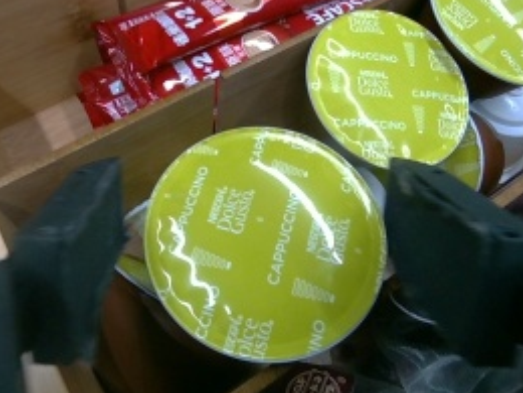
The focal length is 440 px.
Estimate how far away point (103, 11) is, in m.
0.17
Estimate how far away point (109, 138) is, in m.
0.12
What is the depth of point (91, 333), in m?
0.07
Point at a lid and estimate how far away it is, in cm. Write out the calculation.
Location: (266, 242)
Opposite edges: (145, 244), (385, 244)
Apparent size = 385 − 145 = 240 px
True size ≈ 5.0 cm
Distance from the camera = focal length × true size / apparent size = 440 × 5.0 / 240 = 9.2 cm
